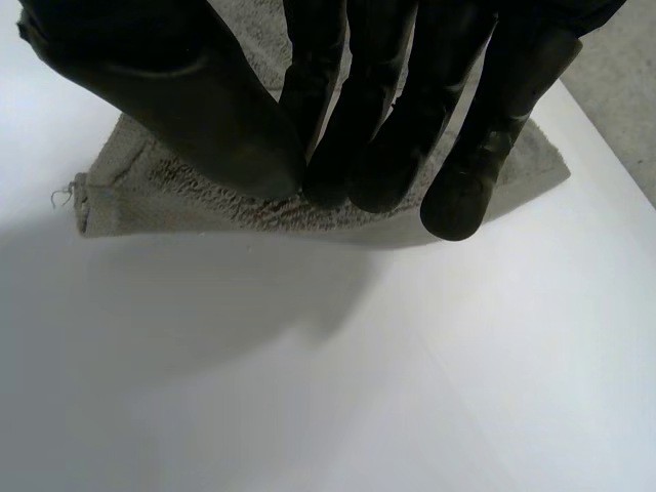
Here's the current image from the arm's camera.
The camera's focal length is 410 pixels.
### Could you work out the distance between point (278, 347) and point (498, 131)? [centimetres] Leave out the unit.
10

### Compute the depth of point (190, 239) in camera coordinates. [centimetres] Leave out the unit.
14

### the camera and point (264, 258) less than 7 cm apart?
No.

